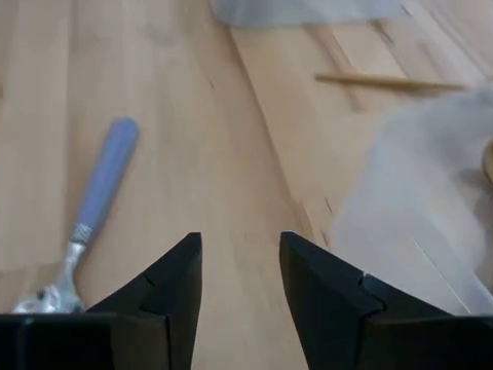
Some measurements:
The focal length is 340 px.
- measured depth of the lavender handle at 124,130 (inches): 9
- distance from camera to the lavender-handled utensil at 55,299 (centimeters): 16
